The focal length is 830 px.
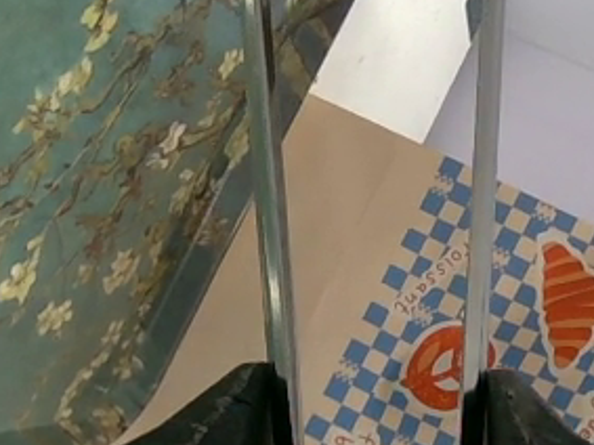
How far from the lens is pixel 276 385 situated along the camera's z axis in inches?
5.64

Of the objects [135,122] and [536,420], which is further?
[135,122]

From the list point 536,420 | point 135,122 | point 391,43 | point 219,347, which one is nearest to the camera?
point 536,420

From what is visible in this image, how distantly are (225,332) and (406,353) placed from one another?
101 millimetres

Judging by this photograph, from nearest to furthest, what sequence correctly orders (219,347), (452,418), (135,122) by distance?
(135,122)
(452,418)
(219,347)

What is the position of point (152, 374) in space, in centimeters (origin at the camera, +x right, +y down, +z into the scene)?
(-7.9, 8.5, 46.5)

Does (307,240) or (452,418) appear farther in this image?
(307,240)

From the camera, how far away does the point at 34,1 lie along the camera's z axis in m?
0.273

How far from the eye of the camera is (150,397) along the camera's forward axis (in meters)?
0.463

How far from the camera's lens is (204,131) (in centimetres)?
41.1

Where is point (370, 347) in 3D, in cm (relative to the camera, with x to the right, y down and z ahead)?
(4.2, 7.0, 45.6)

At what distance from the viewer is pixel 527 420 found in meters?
0.107

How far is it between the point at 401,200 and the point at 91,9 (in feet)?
0.728

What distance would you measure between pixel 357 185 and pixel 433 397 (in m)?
0.128

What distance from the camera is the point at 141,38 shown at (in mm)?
329

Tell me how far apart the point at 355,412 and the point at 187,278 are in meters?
0.118

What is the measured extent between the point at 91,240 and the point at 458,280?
0.650 feet

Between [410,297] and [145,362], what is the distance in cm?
15.0

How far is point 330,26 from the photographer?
47.1 centimetres

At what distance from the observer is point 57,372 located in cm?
39.0

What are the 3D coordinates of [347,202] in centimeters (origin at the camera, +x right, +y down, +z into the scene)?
(3.0, -1.1, 47.3)

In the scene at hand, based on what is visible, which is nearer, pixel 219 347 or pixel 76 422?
pixel 76 422

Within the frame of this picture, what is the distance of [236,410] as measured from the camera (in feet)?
0.402
